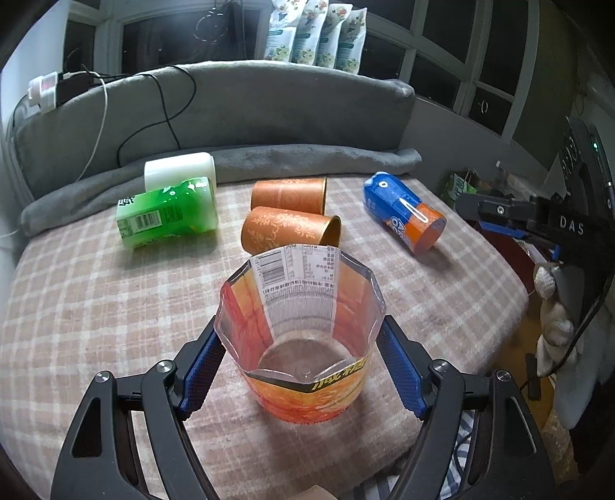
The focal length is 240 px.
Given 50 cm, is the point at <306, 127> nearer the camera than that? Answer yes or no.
Yes.
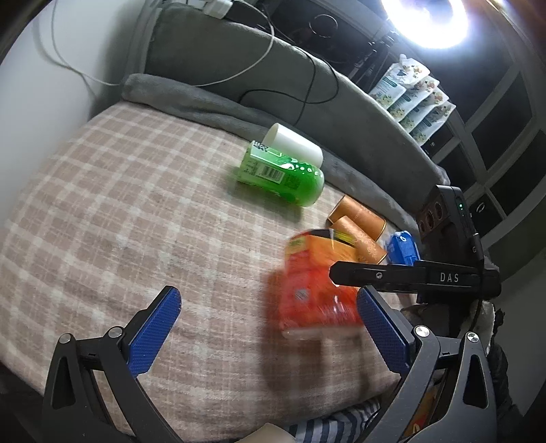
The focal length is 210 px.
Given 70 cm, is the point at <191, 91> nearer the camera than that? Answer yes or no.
Yes.
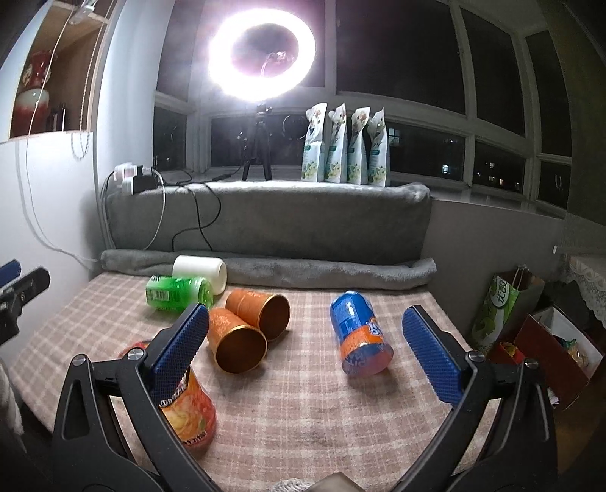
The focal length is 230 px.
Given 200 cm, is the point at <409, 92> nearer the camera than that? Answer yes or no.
Yes.
